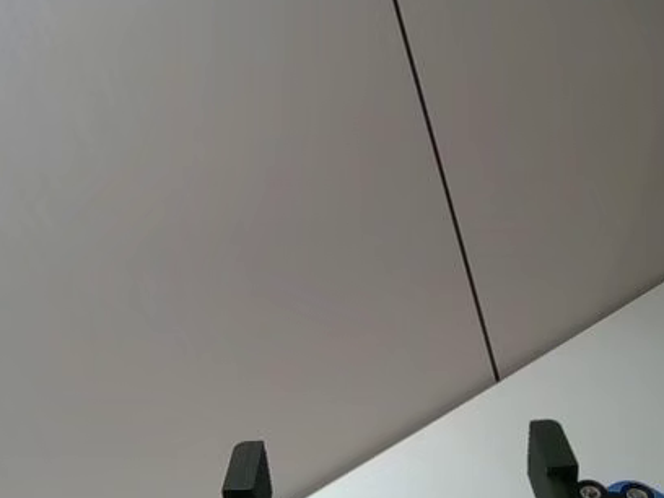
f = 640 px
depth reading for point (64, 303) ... 17.6 inches
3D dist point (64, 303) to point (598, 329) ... 18.9 inches
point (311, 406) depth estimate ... 21.0 inches
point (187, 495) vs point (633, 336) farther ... point (633, 336)
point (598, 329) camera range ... 24.4 inches
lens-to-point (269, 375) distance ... 20.2 inches
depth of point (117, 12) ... 16.9 inches
